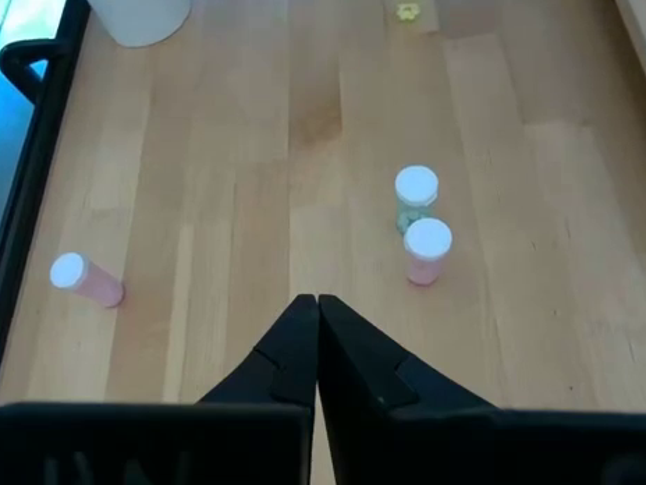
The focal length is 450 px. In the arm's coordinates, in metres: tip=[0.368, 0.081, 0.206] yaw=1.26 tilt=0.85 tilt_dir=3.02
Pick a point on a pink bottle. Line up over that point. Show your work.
Pink bottle: pixel (426, 251)
Going straight down, the gripper lands at: (363, 416)
Offset right in the image ≈ 0.049 m
Offset up in the image ≈ 0.084 m
Image right, in the arm's axes = (cos(yaw), sin(yaw)) = (cos(1.26), sin(1.26)) = (0.306, 0.952)
Image up, in the arm's axes = (-sin(yaw), cos(yaw)) = (-0.952, 0.306)
Move = offset right × image right + offset up × image up = 0.049 × (0.306, 0.952) + 0.084 × (-0.952, 0.306) = (-0.065, 0.072) m
Target = tip + move = (0.368, 0.081) + (-0.065, 0.072) = (0.303, 0.153) m
Length of the move = √((-0.065)² + 0.072²) = 0.097 m
Lined up already (within 0.02 m)? 0.097 ≥ 0.02, so no
